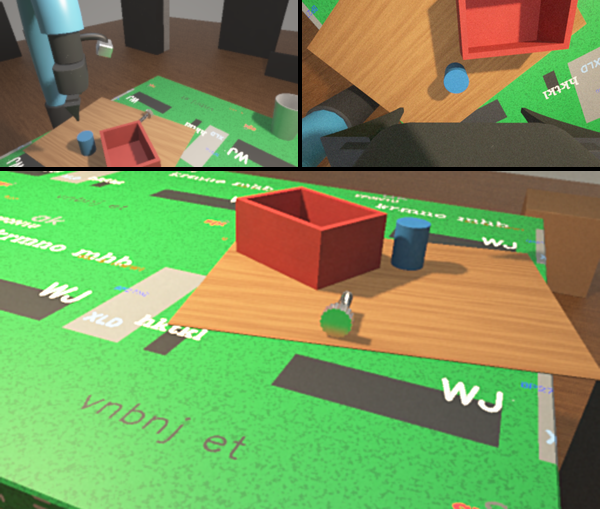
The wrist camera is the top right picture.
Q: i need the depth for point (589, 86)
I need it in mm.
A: 274 millimetres
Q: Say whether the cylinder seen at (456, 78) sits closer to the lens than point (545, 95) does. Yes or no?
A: yes
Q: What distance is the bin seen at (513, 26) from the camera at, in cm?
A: 23.1 centimetres
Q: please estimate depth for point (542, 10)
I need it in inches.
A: 8.5 inches
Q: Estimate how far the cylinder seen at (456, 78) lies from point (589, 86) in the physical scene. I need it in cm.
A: 27.0 centimetres
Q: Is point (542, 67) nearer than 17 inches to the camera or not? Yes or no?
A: yes
